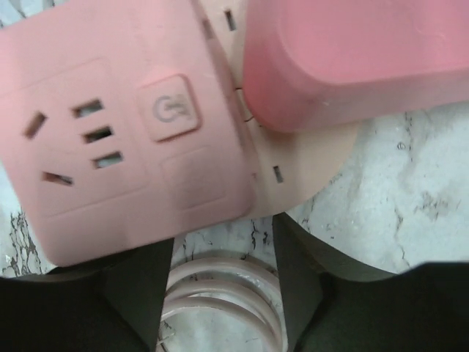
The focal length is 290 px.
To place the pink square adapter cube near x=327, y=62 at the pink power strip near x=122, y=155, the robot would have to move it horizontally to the left in the image.
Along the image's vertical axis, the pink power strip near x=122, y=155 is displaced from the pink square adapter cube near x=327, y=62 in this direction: down.
